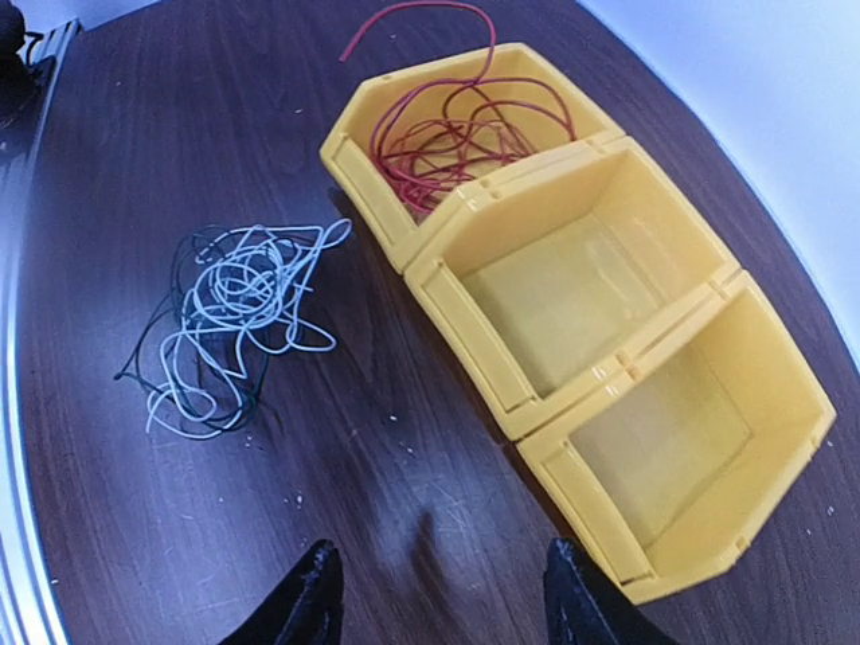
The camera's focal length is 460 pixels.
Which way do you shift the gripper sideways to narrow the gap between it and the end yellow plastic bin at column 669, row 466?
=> right
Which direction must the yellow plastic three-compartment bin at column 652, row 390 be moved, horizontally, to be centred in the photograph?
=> left
